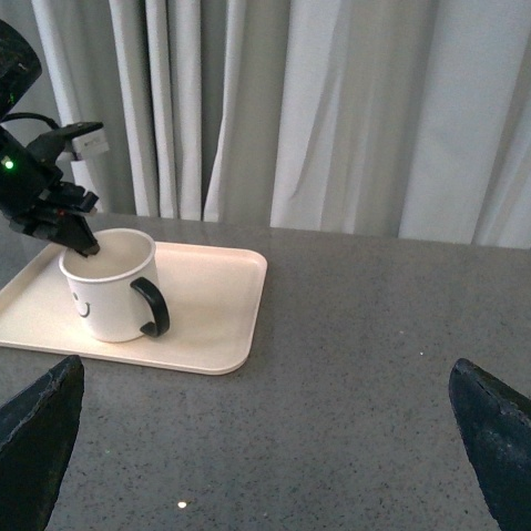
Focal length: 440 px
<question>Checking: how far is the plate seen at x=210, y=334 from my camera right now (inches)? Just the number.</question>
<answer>18.6</answer>
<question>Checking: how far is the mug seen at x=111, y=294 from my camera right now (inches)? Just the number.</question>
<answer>16.5</answer>
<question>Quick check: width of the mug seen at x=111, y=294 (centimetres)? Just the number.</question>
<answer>8.6</answer>
